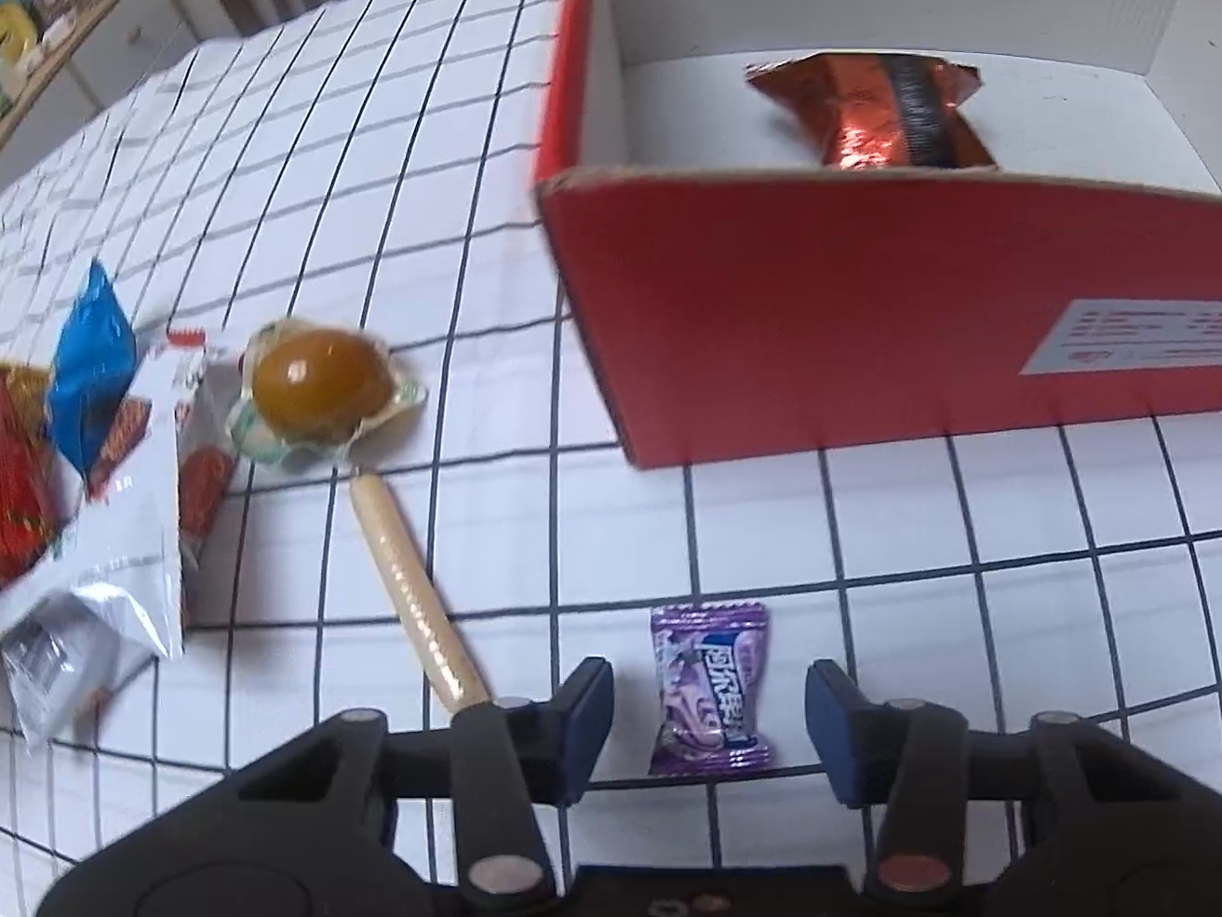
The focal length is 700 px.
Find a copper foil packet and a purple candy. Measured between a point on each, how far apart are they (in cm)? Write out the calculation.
Copper foil packet: pixel (875, 108), depth ≈ 17.7 cm
Purple candy: pixel (709, 650), depth ≈ 17.4 cm
Offset across the image ≈ 16.2 cm
Depth offset = 17.7 - 17.4 = 0.3 cm
Straight-line distance = √(offset across the image² + depth offset²) = √(16.2² + 0.3²) = 16.2 cm
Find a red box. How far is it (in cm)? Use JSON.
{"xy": [761, 301], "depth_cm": 12.5}
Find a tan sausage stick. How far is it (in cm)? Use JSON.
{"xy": [456, 679], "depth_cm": 16.9}
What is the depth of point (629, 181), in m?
0.093
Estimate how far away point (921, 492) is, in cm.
18.9
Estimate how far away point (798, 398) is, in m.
0.165
